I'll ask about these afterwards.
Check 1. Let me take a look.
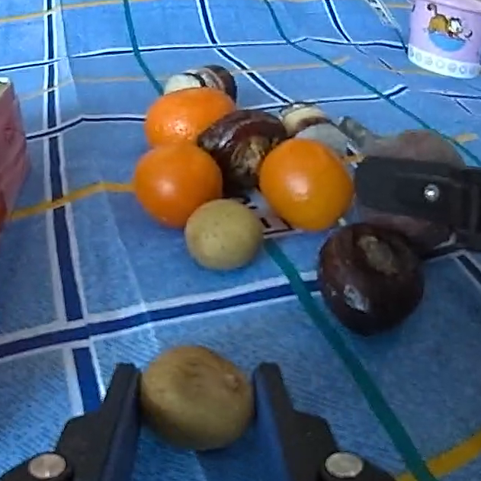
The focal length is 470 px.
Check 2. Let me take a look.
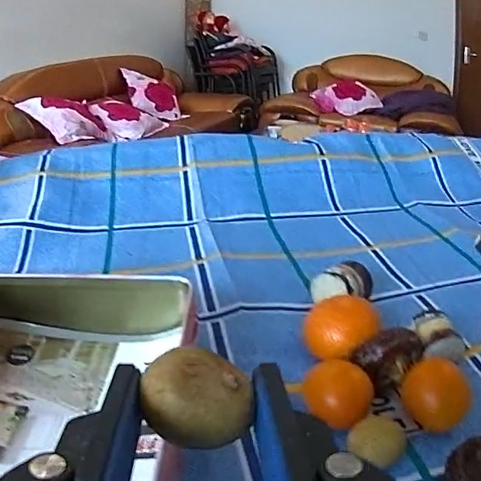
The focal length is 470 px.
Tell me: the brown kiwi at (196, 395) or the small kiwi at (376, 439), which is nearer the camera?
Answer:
The brown kiwi sits closer.
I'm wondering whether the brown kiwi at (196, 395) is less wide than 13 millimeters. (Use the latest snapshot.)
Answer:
no
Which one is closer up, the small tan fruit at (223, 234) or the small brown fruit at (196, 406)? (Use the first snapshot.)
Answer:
The small brown fruit is the nearer one.
